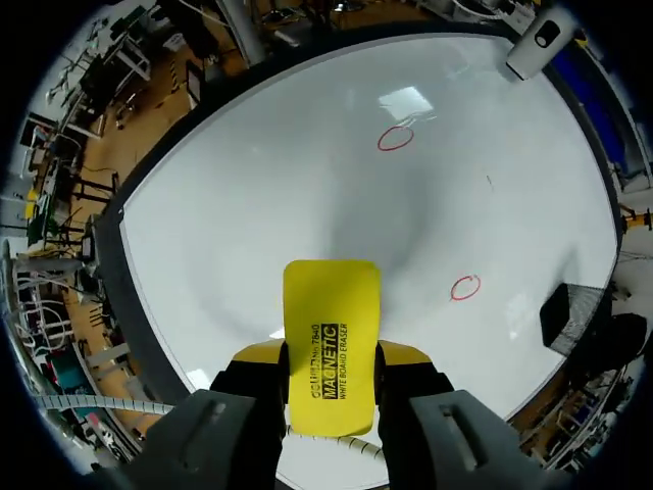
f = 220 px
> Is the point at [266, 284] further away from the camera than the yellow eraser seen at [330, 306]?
Yes.
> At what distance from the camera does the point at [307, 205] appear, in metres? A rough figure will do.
Roughly 0.19 m.
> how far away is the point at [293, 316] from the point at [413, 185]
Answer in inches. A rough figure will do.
Roughly 6 in.
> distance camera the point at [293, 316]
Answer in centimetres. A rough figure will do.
Roughly 9 cm.
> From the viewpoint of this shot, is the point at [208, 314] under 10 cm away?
No.
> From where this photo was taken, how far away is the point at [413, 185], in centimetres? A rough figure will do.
Roughly 18 cm.
